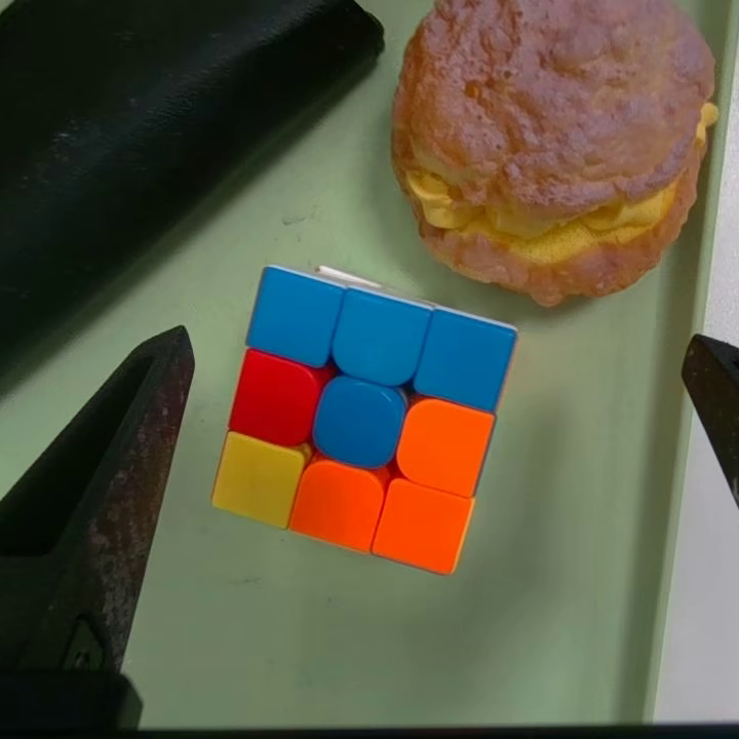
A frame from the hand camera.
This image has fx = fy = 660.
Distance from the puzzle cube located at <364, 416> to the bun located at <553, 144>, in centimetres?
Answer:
6.6 centimetres
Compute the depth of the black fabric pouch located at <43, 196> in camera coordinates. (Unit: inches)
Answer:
6.3 inches
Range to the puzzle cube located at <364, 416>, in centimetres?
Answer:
14.1 centimetres
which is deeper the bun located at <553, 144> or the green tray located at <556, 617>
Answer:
the green tray
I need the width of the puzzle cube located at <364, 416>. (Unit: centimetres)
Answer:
5.5 centimetres
